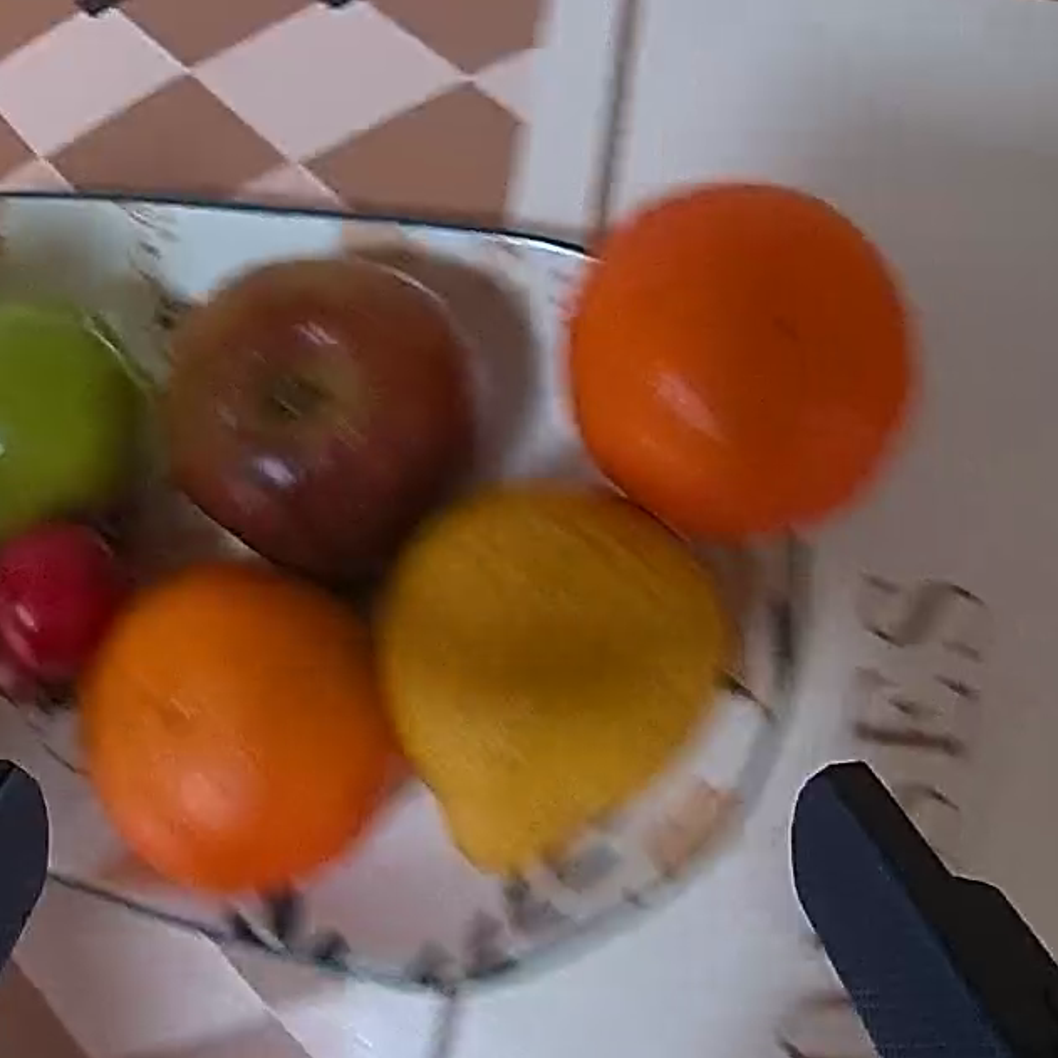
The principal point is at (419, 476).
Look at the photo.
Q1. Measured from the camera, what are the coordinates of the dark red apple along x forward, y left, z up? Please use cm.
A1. (17.9, 1.6, 1.2)

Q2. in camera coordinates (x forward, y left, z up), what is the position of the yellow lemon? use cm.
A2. (16.0, -2.1, -2.7)

